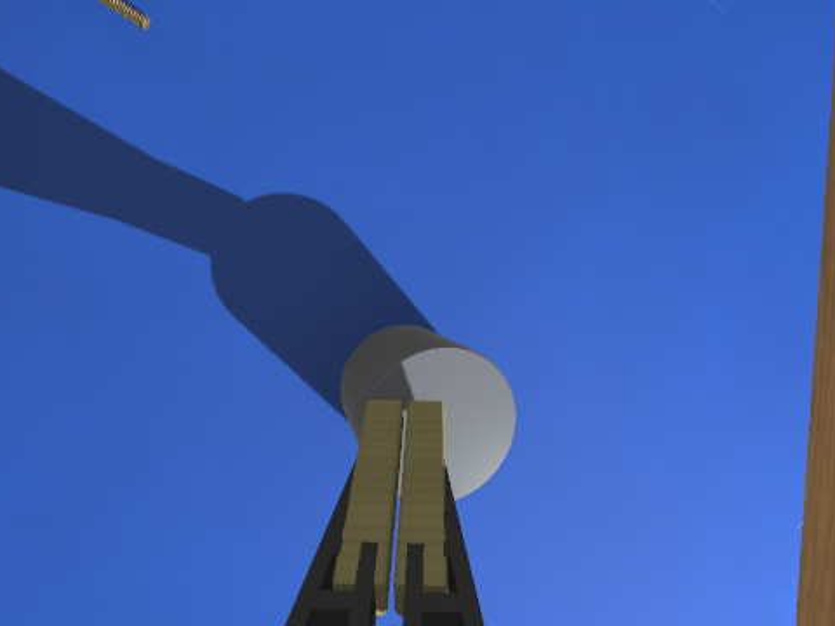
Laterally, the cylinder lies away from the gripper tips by 0.6 cm right.
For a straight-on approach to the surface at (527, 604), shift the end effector 3.9 cm right and 10.1 cm down.
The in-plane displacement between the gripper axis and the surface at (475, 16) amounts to 1.7 cm right and 7.6 cm up.
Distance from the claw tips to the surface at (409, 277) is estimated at 5.2 cm.
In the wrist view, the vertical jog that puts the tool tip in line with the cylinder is 0.3 cm up.
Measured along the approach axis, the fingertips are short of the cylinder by 0.8 cm.
